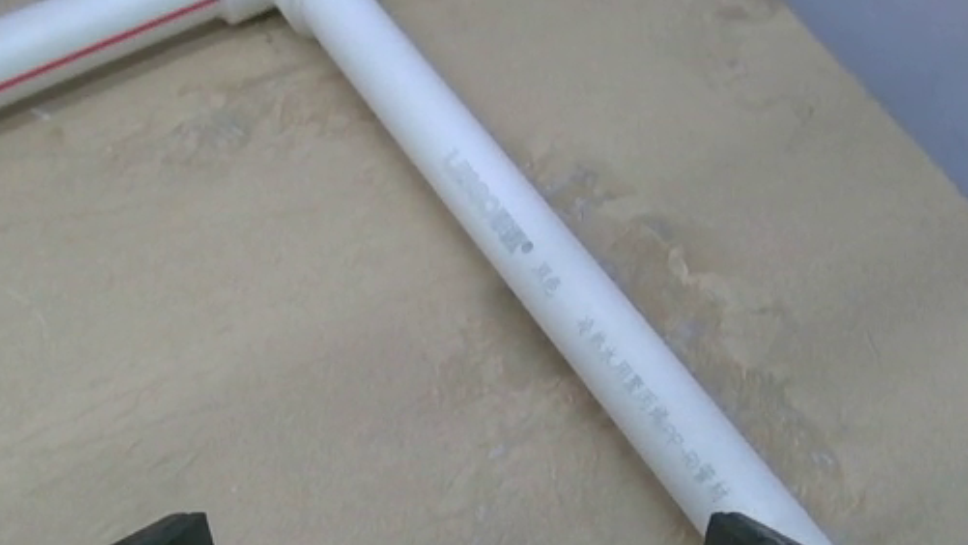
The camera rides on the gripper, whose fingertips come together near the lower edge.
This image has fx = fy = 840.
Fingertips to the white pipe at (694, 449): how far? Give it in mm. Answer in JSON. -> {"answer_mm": 93}
